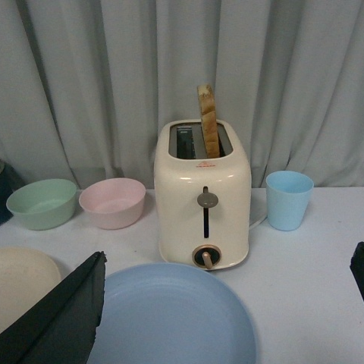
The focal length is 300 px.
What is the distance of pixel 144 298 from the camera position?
1.284 feet

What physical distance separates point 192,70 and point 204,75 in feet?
0.07

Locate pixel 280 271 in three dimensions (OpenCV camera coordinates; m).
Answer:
(0.143, 0.131, 0.431)

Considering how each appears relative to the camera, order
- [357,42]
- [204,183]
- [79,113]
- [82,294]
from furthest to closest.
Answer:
[79,113]
[357,42]
[204,183]
[82,294]

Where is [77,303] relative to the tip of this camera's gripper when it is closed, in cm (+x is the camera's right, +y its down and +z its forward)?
(-4.0, 1.0, -1.7)

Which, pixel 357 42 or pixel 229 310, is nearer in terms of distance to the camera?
pixel 229 310

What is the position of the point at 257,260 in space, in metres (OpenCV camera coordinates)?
(0.116, 0.119, 0.452)

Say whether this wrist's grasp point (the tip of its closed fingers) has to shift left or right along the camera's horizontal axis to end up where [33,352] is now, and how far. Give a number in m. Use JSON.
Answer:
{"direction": "left", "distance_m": 0.045}

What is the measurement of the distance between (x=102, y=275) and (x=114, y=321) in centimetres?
30.5

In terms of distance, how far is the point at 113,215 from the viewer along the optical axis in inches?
19.87

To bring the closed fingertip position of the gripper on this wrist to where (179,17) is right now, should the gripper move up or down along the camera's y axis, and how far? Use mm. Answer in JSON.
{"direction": "up", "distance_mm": 266}

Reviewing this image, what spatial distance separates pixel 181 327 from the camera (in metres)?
0.35

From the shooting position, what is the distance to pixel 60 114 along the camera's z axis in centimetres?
55.5

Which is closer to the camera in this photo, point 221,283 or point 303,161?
point 221,283

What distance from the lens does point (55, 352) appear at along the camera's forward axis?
7.5cm

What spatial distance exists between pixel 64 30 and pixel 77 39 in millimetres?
30

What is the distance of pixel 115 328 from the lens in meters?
0.36

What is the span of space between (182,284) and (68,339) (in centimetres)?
33.9

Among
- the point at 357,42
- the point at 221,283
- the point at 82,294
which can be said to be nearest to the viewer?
the point at 82,294

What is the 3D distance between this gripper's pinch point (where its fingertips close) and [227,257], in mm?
325

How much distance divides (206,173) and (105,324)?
22.0cm

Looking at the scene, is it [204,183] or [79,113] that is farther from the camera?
[79,113]

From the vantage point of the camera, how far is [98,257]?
98 millimetres

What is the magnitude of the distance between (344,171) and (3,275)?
625 mm

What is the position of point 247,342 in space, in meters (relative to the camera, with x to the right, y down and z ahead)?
(0.071, 0.173, 0.319)

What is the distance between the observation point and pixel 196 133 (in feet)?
1.59

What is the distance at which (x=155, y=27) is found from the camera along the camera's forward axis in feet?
1.50
